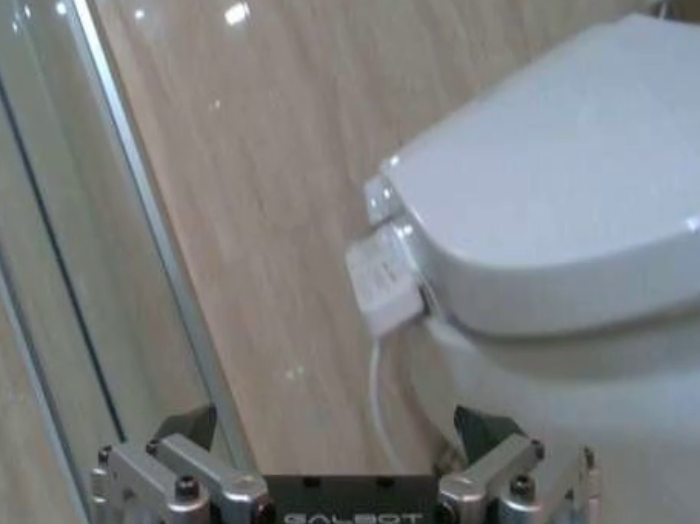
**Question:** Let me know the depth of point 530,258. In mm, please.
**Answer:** Point 530,258 sits about 361 mm away.

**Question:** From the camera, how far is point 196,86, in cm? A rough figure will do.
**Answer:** Its depth is about 89 cm.

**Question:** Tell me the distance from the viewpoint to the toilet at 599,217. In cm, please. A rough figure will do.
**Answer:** 35 cm.

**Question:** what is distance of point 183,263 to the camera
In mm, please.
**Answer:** Roughly 905 mm.

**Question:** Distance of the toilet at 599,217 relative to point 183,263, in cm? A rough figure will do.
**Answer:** 74 cm

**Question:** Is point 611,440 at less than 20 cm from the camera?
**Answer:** No

